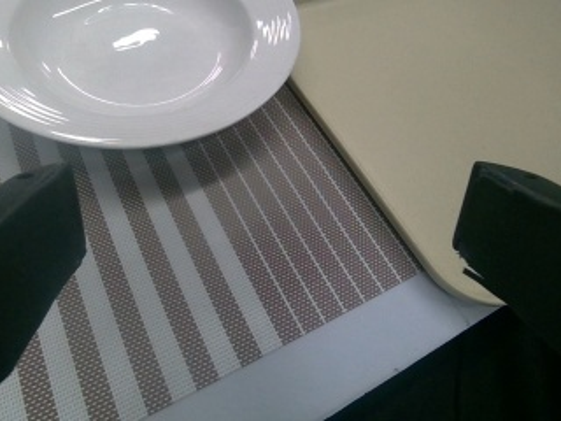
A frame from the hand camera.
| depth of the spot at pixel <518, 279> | 79 millimetres. |
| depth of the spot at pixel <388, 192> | 237 millimetres. |
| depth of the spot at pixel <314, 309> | 197 millimetres. |
